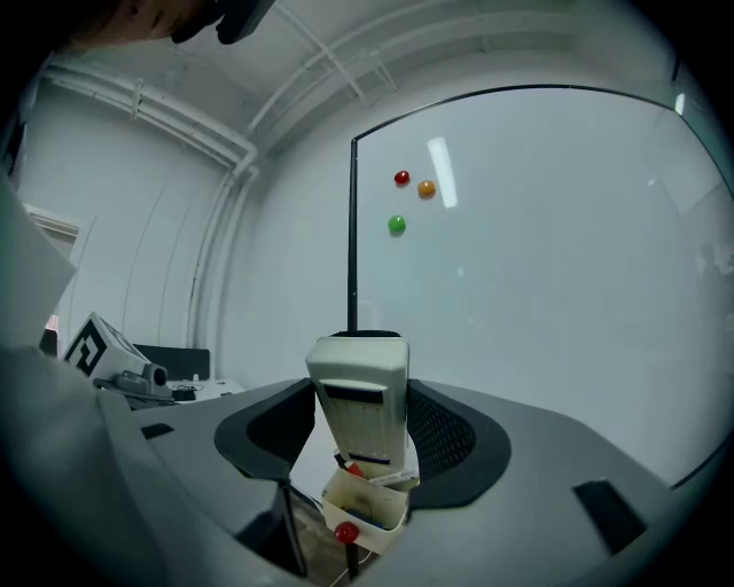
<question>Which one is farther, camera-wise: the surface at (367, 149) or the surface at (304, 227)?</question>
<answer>Of the pair the surface at (367, 149) and the surface at (304, 227), the one farther out is the surface at (304, 227).</answer>
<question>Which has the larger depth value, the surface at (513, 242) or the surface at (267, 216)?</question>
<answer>Between the surface at (513, 242) and the surface at (267, 216), the greater distance from the camera belongs to the surface at (267, 216).</answer>
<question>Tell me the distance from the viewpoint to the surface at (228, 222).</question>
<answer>The distance between the camera and the surface at (228, 222) comes out to 135.1 centimetres.</answer>
